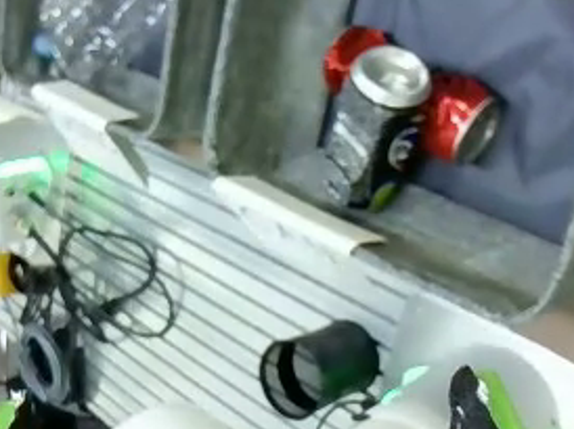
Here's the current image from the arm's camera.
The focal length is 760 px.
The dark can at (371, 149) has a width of 6 cm.
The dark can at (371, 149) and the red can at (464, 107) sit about 7 cm from each other.
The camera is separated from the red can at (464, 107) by 48 cm.
